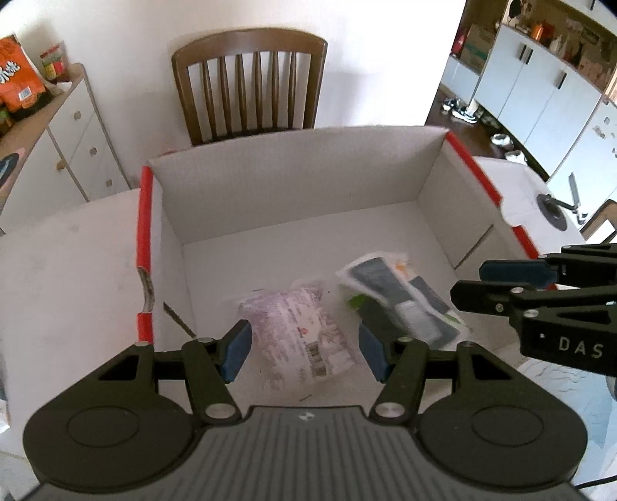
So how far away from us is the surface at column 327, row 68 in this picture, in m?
0.813
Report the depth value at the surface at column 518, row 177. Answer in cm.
39.4
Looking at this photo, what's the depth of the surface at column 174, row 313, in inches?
7.0
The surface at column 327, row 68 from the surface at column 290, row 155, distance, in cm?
81.0
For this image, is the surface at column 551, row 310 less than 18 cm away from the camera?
Yes.
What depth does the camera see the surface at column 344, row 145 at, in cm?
22.6
